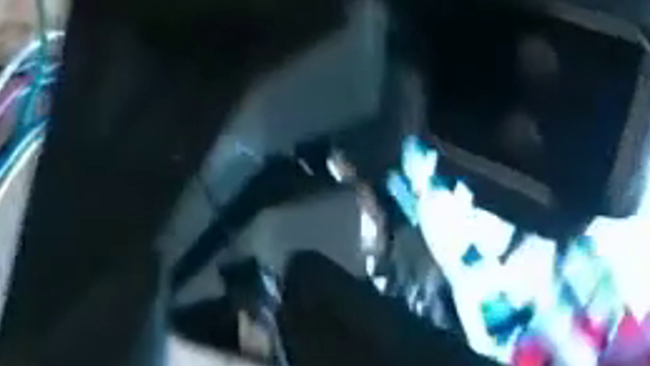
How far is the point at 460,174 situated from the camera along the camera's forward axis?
187 millimetres

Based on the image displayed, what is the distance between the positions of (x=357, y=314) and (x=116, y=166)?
0.190 ft

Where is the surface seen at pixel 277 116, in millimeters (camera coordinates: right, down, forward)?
(-9, -11, 139)

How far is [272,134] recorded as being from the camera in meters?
0.140

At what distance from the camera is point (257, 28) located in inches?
5.40

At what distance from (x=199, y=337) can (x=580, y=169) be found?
0.109 meters

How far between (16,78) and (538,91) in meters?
0.164

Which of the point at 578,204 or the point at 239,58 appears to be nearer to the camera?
the point at 239,58

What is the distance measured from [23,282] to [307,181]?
6.2cm

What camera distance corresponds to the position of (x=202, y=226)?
0.133 m

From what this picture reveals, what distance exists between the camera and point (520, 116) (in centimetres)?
17.3

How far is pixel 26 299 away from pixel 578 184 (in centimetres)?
11.0

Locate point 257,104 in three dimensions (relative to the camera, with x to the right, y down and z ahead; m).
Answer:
(-0.011, -0.013, 0.134)

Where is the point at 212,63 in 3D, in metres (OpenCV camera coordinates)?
(-0.019, -0.020, 0.137)

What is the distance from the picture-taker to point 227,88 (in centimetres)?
13.4

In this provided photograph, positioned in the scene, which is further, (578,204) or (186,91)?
(578,204)

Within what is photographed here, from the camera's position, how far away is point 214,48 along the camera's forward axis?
0.138 m

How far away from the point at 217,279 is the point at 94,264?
0.033 metres

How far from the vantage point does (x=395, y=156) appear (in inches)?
6.92

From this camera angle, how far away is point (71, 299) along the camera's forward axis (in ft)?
0.379
